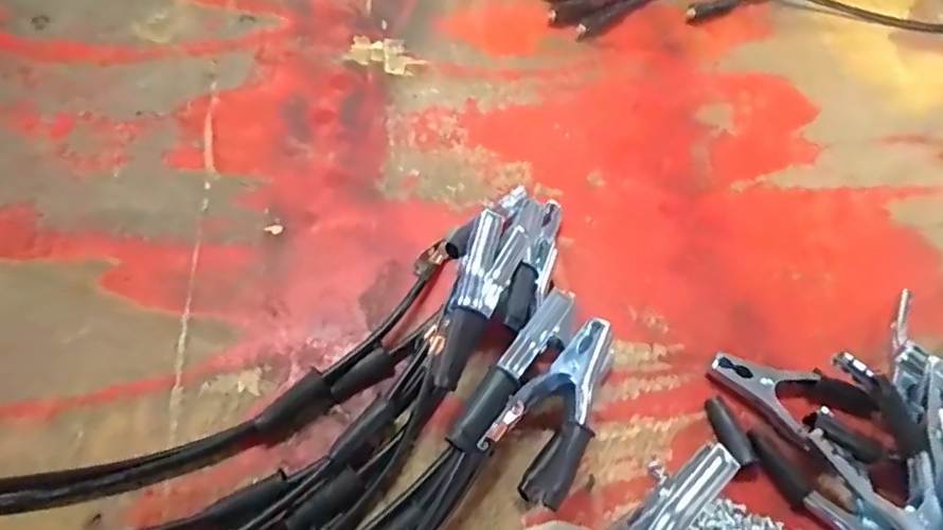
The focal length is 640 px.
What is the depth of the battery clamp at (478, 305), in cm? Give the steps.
Opposite edges: (502, 218), (435, 384)
Actual span ~ 13.9 cm
Apparent span = sqrt((502 - 435)**2 + (384 - 218)**2) = 179 px
Distance from the camera = focal length * actual span / apparent span = 640 * 13.9 / 179 = 49.7 cm
